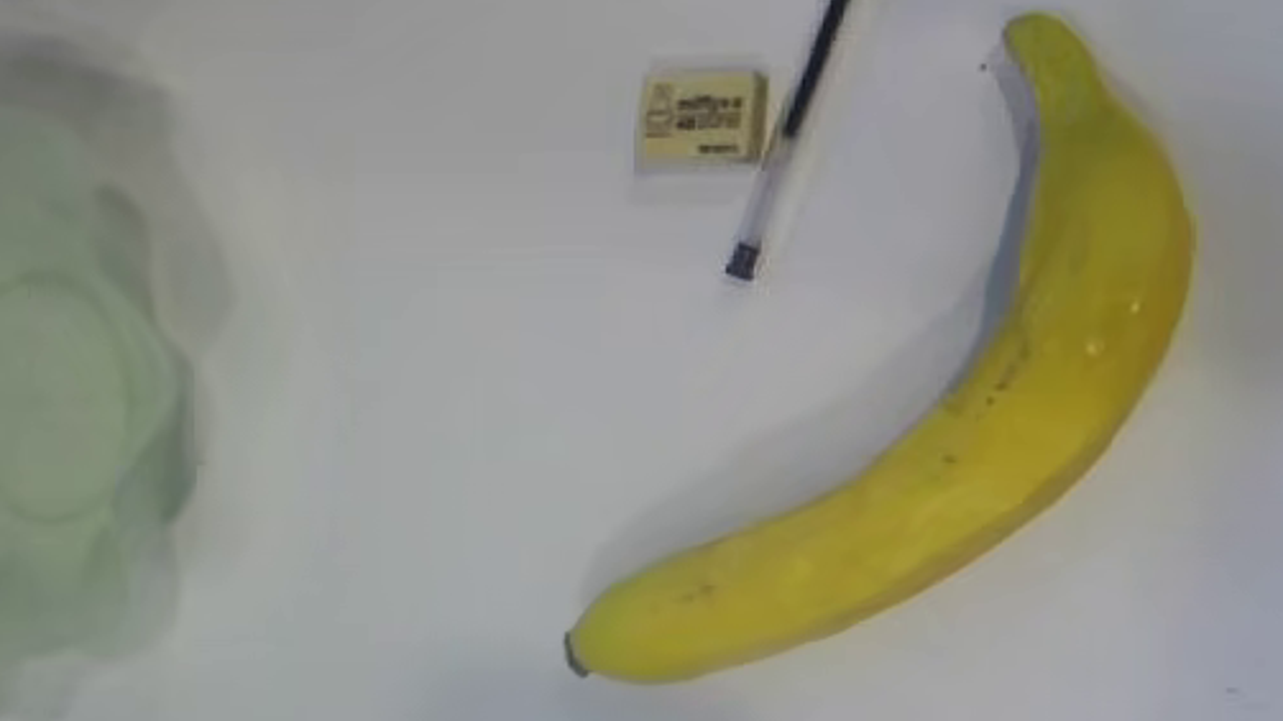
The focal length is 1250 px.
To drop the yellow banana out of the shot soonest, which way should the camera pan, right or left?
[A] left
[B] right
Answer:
A
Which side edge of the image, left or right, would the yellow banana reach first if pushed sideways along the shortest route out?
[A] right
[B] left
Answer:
A
